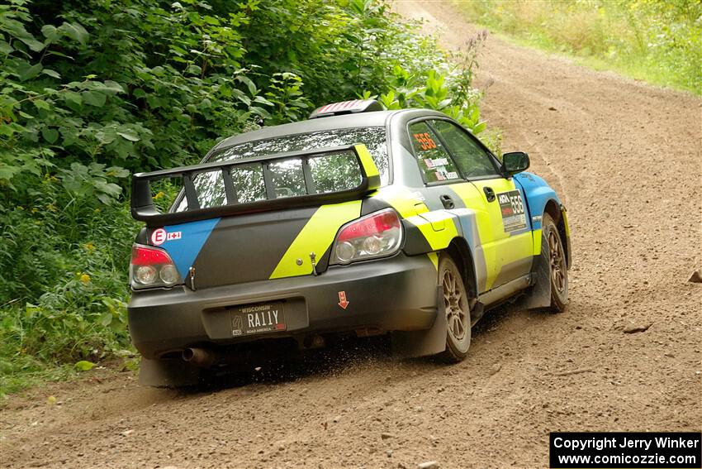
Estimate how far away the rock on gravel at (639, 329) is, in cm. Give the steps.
Edges: (622, 329), (652, 325)
True size ≈ 19.2 cm
Size in the image = √((652 - 622)² + (329 - 325)²) = 30 px
Focal length ≈ 1980 px
Distance from the camera = focal length × true size / size in the image = 1980 × 19.2 / 30 = 1267.2 cm
